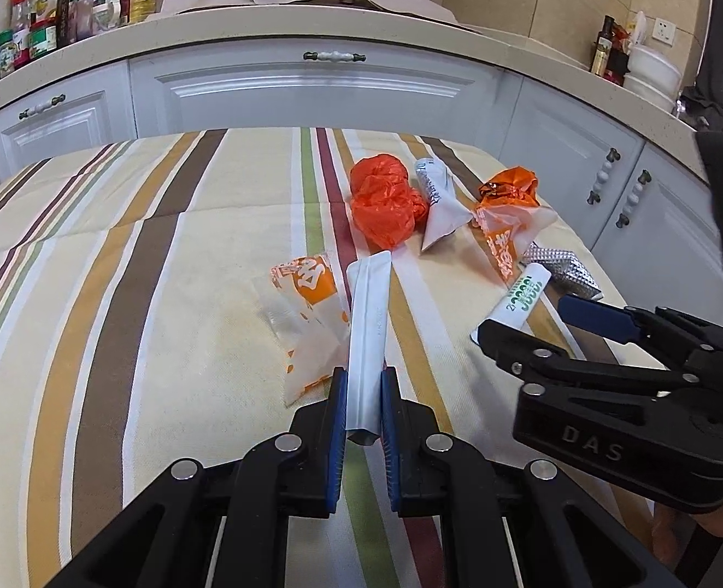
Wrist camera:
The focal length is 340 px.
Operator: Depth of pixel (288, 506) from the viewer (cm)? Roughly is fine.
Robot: Estimated at 6 cm.
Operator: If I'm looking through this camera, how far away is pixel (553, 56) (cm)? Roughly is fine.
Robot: Roughly 66 cm from the viewpoint.
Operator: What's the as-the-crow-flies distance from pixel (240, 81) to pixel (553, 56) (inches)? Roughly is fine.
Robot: I get 32 in.
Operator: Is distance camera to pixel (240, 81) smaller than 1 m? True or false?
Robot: true
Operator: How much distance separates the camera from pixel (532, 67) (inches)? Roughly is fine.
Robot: It's about 21 in away.
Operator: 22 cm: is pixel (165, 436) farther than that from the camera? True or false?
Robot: false
